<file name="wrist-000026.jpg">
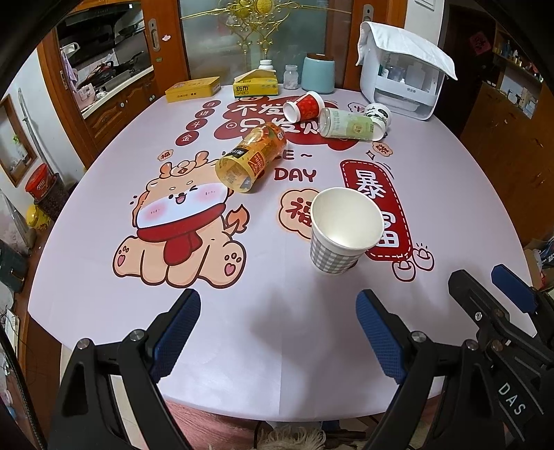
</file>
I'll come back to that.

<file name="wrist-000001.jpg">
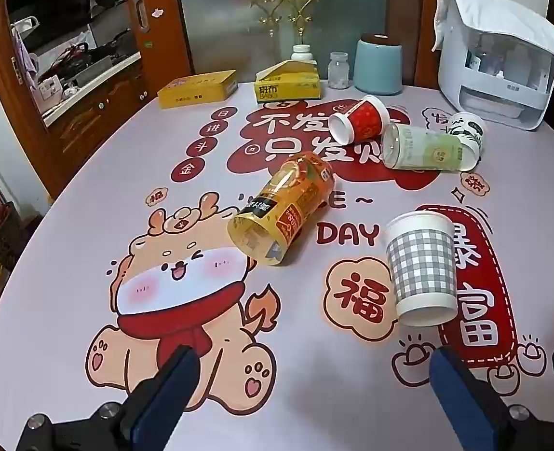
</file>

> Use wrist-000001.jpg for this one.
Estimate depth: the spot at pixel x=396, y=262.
around 9.3 inches
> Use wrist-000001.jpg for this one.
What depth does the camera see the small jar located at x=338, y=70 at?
around 23.8 inches
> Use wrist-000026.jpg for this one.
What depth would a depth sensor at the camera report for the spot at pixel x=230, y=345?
around 7.9 inches
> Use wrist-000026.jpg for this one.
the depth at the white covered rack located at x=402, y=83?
around 16.8 inches
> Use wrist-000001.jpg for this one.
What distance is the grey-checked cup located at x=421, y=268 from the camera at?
around 8.4 inches
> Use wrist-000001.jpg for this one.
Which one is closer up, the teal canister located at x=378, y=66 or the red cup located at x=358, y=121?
the red cup
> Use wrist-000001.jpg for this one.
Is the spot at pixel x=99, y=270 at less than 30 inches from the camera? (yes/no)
yes
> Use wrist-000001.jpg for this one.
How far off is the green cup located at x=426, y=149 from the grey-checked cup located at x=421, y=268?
around 8.2 inches
